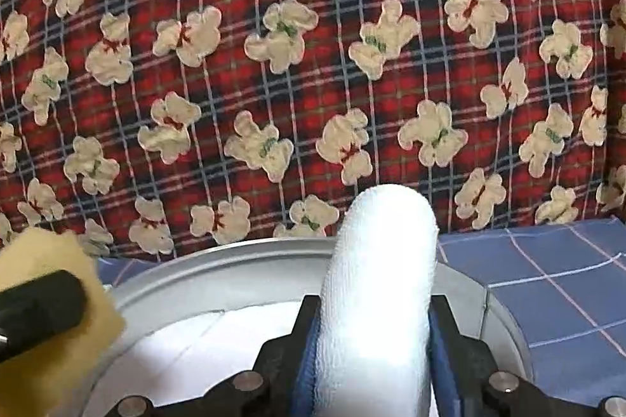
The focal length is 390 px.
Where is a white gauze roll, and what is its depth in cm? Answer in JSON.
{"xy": [372, 389], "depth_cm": 8.6}
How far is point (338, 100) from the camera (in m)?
0.393
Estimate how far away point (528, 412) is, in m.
0.066
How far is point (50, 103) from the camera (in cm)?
31.3
